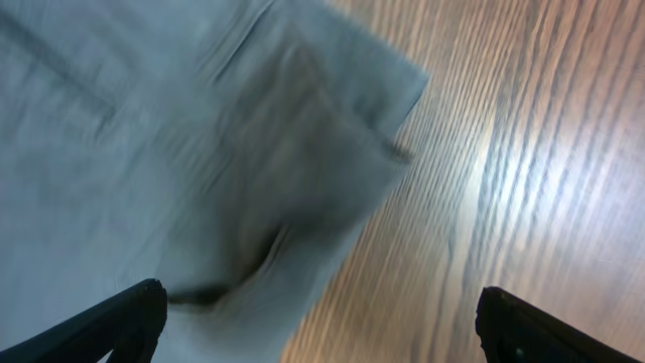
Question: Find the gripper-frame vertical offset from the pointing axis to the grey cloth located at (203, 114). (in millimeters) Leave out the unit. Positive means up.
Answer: +28

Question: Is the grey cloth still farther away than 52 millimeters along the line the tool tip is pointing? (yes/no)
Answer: yes

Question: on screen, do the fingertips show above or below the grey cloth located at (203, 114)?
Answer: below

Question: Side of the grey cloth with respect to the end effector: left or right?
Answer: left

